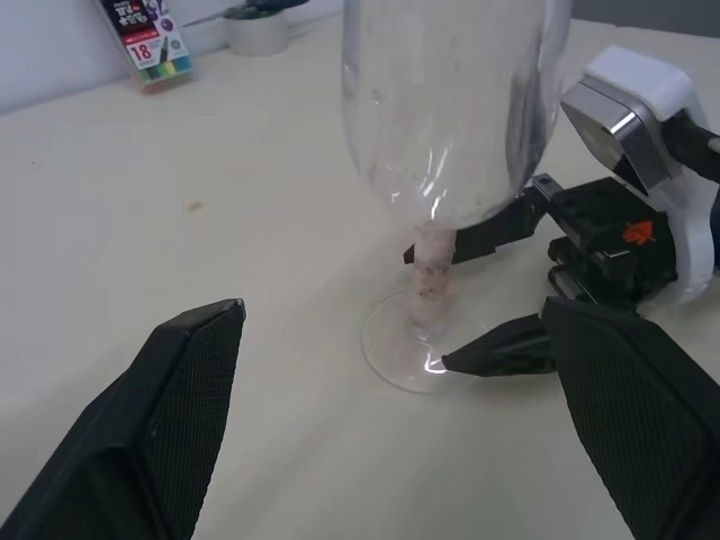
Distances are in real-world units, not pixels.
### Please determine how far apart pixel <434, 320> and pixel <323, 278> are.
About 7.4 centimetres.

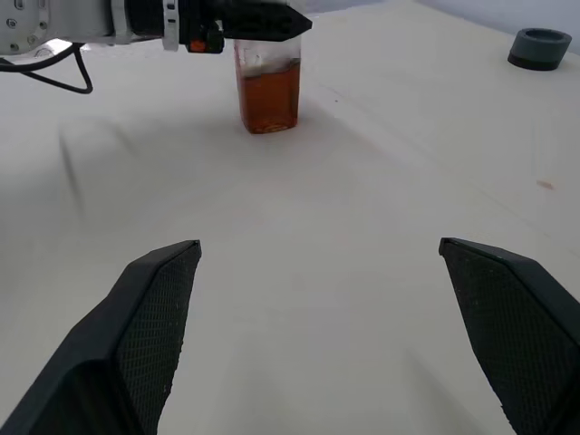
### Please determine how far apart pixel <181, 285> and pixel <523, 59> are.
About 56.3 centimetres.

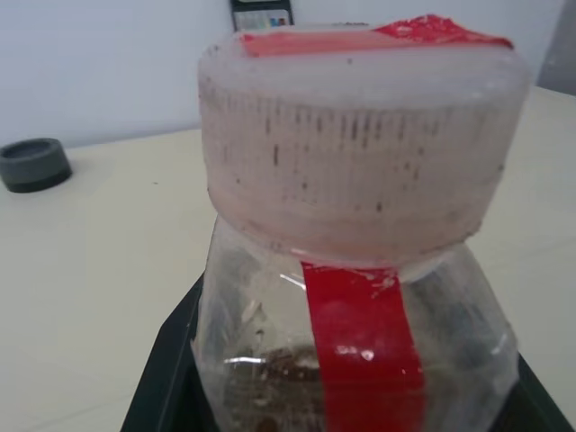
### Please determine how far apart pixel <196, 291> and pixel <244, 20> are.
About 47.2 centimetres.

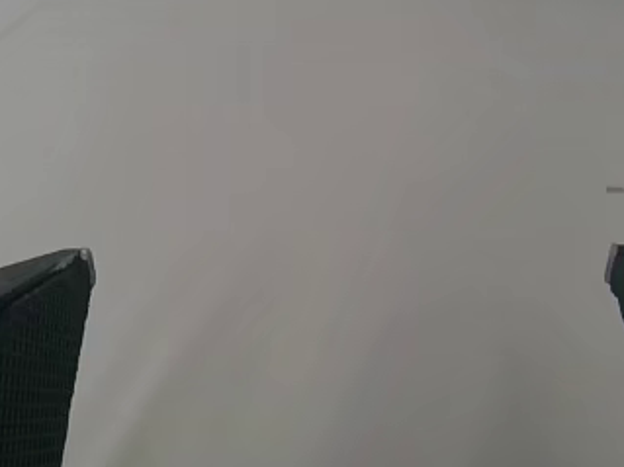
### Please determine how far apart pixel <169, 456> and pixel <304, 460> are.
About 2.9 centimetres.

